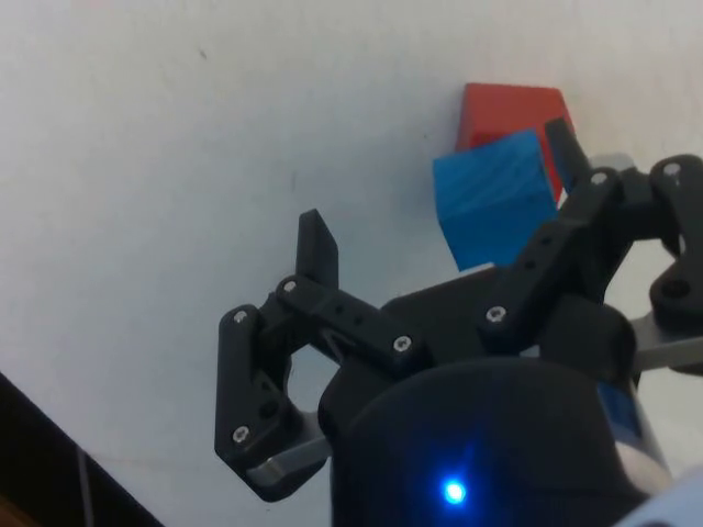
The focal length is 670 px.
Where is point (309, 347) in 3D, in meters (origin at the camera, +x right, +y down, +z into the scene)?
(-0.033, 0.053, 0.489)

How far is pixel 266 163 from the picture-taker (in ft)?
1.27

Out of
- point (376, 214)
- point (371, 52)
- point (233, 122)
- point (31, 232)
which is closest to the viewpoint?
point (371, 52)

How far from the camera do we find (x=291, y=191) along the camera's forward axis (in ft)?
1.31

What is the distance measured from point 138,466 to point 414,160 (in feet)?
1.34

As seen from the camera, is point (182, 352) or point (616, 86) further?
point (182, 352)

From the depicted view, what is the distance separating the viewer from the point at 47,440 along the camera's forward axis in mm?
660

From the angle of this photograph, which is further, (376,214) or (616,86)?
(376,214)

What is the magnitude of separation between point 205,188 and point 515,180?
0.20 metres

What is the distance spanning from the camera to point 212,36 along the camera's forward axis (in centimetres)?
34.1

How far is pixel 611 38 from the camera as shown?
0.33 metres

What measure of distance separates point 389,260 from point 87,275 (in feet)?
0.68

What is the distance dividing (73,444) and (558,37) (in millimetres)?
530

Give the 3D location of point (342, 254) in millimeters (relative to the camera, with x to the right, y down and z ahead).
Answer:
(-7, -14, 430)

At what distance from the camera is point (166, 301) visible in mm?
470

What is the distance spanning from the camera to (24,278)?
466 mm

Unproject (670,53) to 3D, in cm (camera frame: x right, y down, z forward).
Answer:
(15.5, -10.9, 33.0)

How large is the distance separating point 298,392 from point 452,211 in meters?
0.28

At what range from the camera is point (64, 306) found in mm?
482

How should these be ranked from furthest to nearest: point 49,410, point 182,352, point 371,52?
1. point 49,410
2. point 182,352
3. point 371,52

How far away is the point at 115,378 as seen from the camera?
53.2cm

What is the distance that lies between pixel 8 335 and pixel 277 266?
0.23m

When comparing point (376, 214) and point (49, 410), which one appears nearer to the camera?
point (376, 214)
